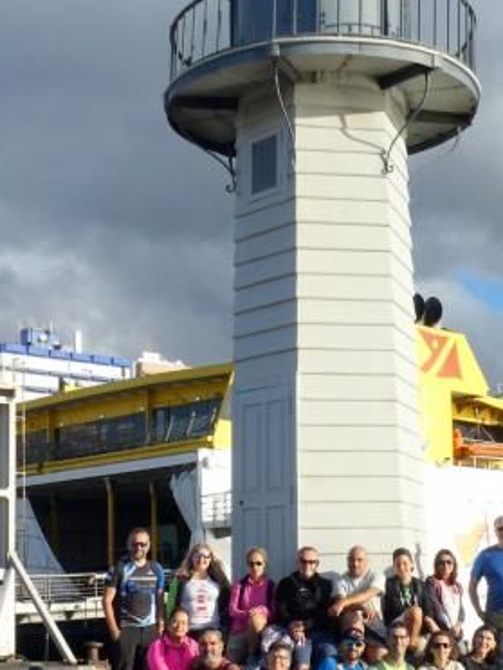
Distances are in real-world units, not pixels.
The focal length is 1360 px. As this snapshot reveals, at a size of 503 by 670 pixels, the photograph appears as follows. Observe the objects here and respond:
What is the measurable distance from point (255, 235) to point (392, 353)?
176 cm

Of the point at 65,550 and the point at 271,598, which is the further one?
the point at 65,550

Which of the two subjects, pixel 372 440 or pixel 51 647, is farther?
pixel 51 647

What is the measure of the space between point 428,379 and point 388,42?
54.5ft

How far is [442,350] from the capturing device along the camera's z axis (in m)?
29.9

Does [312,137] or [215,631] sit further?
[312,137]

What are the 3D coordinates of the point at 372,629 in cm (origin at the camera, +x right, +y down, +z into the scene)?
(90, 220, 1011)

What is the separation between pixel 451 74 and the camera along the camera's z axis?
42.8 feet

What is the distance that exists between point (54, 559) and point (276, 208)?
20.6 m

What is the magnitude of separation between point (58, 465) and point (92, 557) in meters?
4.13

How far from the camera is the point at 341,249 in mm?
12540

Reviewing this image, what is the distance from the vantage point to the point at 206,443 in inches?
1069

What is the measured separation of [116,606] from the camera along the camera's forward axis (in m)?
11.5

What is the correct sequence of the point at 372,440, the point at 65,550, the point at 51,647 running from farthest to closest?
1. the point at 65,550
2. the point at 51,647
3. the point at 372,440

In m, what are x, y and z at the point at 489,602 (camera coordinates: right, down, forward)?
(1.98, 2.23, 11.25)

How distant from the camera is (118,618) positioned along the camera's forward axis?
11.5 meters

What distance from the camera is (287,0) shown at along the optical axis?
12.7 meters

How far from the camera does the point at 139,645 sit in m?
11.3

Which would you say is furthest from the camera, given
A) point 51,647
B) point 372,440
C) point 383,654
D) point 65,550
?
point 65,550

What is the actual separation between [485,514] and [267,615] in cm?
1606

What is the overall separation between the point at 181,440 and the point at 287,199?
54.1ft

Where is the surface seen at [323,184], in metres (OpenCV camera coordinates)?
(0.67, -1.39, 12.64)

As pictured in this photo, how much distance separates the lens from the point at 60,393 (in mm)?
33159
